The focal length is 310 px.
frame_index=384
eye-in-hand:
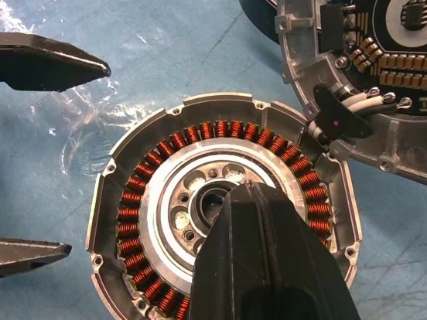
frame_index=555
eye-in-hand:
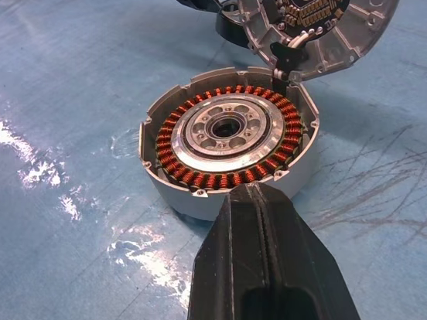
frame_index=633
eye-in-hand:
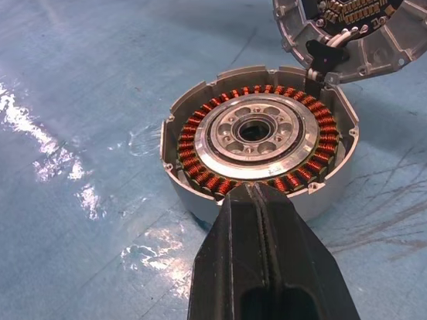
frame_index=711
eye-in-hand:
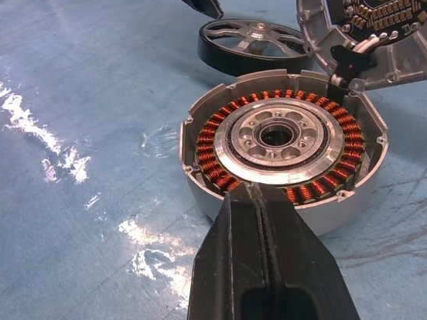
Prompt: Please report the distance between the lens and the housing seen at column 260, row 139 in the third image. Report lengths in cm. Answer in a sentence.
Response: The z-distance from the camera to the housing seen at column 260, row 139 in the third image is 16.0 cm.

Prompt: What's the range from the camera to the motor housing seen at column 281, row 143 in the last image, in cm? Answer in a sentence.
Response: The z-distance from the camera to the motor housing seen at column 281, row 143 in the last image is 15.3 cm.

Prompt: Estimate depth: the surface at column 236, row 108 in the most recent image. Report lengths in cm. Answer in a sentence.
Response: The camera sees the surface at column 236, row 108 in the most recent image at a depth of 17.0 cm.

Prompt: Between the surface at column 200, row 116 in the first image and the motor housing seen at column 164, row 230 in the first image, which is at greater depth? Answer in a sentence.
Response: Ranking the surface at column 200, row 116 in the first image and the motor housing seen at column 164, row 230 in the first image by depth, the farther comes out as the surface at column 200, row 116 in the first image.

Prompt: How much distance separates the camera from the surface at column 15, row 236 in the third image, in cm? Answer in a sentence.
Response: Relative to the camera, the surface at column 15, row 236 in the third image sits at a depth of 17.3 cm.

